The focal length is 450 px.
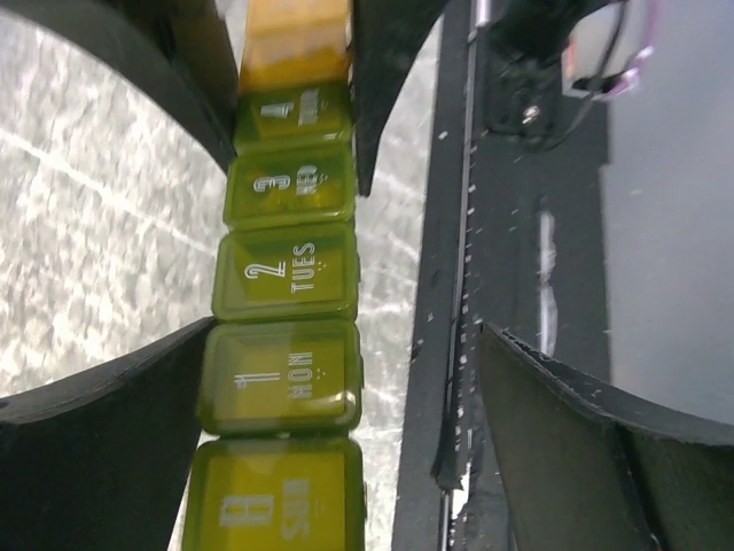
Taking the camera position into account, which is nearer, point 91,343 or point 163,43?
point 163,43

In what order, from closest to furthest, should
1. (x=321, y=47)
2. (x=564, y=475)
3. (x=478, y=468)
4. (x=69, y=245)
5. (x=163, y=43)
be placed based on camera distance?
(x=564, y=475) < (x=163, y=43) < (x=321, y=47) < (x=478, y=468) < (x=69, y=245)

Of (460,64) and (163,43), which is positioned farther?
(460,64)

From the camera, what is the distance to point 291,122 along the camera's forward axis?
147 mm

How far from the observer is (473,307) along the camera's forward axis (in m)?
0.35

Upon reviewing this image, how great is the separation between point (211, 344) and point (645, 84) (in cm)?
46.6

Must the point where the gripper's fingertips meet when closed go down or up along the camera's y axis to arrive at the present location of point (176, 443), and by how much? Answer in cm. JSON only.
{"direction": "down", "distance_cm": 2.5}

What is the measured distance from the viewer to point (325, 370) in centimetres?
11.0

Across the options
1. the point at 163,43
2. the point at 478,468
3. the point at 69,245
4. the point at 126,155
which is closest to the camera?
the point at 163,43

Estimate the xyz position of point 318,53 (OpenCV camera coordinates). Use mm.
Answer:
(-17, -79, 157)

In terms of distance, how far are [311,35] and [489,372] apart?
5.17 inches

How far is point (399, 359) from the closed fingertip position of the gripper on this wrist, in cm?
19.4

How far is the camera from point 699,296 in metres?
0.36

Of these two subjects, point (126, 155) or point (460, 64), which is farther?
point (460, 64)

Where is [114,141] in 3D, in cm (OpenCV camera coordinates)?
(-20.9, -11.3, 36.9)

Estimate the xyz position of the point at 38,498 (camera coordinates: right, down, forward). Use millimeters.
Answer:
(-50, 34, 68)

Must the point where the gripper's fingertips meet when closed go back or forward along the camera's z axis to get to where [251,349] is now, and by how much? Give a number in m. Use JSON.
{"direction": "back", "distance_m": 0.034}

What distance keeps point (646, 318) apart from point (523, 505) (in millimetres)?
310

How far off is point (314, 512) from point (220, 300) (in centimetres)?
5.9

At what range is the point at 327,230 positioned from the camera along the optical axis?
0.420 ft

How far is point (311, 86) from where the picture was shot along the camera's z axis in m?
0.15

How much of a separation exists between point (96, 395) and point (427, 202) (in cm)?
32.1

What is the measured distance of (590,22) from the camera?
428 mm

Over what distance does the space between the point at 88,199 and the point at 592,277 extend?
1.336 feet

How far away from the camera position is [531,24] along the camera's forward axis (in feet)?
1.21

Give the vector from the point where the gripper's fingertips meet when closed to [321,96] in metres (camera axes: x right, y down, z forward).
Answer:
(-0.009, -0.078, 0.000)

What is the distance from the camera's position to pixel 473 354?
34.0cm
